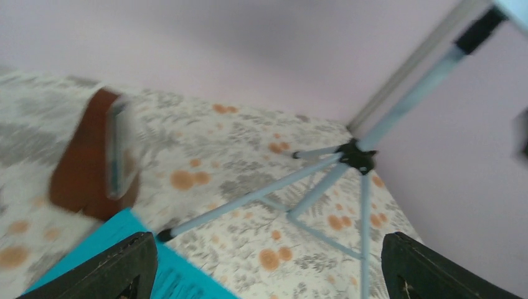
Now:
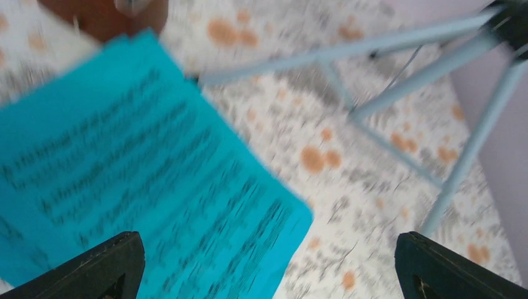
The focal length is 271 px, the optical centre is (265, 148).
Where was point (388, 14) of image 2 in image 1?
[305, 121]
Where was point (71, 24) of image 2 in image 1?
[75, 212]
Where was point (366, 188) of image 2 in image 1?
[317, 268]
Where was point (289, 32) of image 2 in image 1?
[231, 163]
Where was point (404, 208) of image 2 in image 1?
[352, 277]
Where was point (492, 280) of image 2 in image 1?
on the gripper
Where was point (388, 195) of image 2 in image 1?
[337, 269]
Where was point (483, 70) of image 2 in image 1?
[385, 145]
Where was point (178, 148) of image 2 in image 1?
[165, 284]
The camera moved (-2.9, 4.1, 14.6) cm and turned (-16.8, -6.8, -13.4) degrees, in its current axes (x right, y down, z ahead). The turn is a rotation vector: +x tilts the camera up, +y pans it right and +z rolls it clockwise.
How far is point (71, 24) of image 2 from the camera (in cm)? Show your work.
Same point in image 1: (75, 212)
Lens distortion: small
With the camera's turn undone = (75, 212) rotated by (16.8, 6.8, 13.4) degrees = (120, 92)
Parallax in y = 92 - 24 = 68 px
Pixels from centre = 92 - 148 = -56 px
Depth = (focal length · move down - pixels from centre · move ahead) / parallax = (271 · 4.1 - (-56) · 14.6) / 68 = (1111.1 - (-817.6)) / 68 = 1928.7 / 68 = 28.4 cm
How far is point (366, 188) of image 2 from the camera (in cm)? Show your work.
Same point in image 1: (317, 268)
Lens distortion: small
With the camera's turn undone = (317, 268) rotated by (16.8, 6.8, 13.4) degrees = (326, 195)
Parallax in x = 326 - 366 = -40 px
Pixels from centre = 326 - 265 = 61 px
Depth = (focal length · move right - pixels from centre · move ahead) / parallax = (271 · (-2.9) - 61 · 14.6) / (-40) = (-785.9 - 890.6) / (-40) = -1676.5 / (-40) = 41.9 cm
